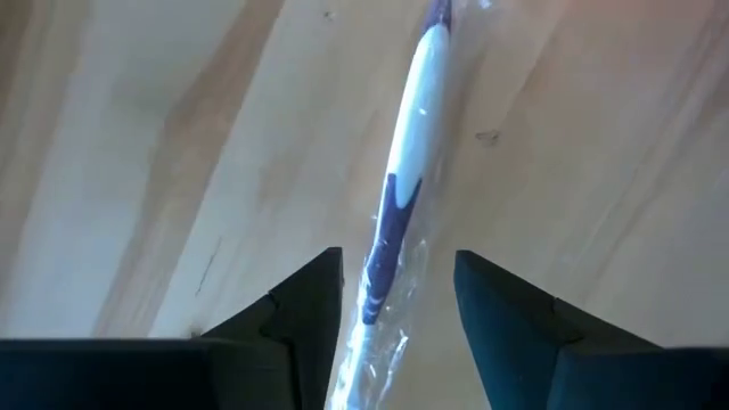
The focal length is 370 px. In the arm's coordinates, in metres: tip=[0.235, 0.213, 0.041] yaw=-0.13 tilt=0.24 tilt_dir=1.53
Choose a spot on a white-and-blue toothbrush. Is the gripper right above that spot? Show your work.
White-and-blue toothbrush: at (406, 171)
Where the gripper would land: (395, 249)
Offset right in the image ≈ 0.004 m
Offset up in the image ≈ 0.029 m
Image right, in the arm's axes = (cos(yaw), sin(yaw)) = (cos(-0.13), sin(-0.13)) = (0.992, -0.130)
Image up, in the arm's axes = (-sin(yaw), cos(yaw)) = (0.130, 0.992)
Move = offset right × image right + offset up × image up = 0.004 × (0.992, -0.130) + 0.029 × (0.130, 0.992) = (0.008, 0.028) m
New position = tip + move = (0.235, 0.213) + (0.008, 0.028) = (0.243, 0.241) m
Length of the move = √(0.008² + 0.028²) = 0.029 m
Lined up (within 0.02 m)? 0.029 ≥ 0.02, so no
